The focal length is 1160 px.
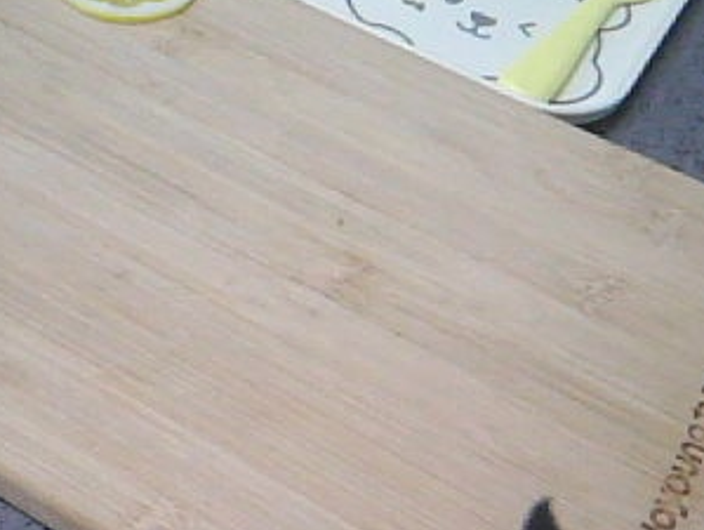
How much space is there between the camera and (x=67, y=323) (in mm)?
353

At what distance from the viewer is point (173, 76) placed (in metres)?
0.435

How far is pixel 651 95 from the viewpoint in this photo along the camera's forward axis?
1.625 feet

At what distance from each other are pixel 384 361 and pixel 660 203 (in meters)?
0.130

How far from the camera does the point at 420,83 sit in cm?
45.1

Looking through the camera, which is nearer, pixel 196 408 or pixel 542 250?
pixel 196 408

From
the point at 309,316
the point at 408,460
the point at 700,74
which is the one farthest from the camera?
the point at 700,74

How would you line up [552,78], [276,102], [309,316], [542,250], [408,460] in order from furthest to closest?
[552,78], [276,102], [542,250], [309,316], [408,460]

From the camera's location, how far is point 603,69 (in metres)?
0.492

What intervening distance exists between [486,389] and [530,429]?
18mm

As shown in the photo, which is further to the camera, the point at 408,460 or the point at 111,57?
the point at 111,57

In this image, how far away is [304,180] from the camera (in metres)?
0.409

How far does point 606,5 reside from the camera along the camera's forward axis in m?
0.521

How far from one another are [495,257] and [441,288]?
2.5 cm

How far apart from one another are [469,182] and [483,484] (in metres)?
0.124

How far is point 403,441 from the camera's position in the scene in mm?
343

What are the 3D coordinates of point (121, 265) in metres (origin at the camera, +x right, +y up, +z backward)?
(-0.075, 0.000, -0.371)

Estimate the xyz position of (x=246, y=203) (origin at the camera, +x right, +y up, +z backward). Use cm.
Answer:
(-3.6, 2.1, -39.7)

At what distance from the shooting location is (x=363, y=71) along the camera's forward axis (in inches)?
17.76

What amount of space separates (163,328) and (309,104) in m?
0.119

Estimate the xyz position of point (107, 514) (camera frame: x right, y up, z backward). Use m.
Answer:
(-0.068, -0.069, -0.314)

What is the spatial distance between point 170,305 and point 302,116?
0.102m

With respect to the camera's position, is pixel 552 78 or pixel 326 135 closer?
pixel 326 135
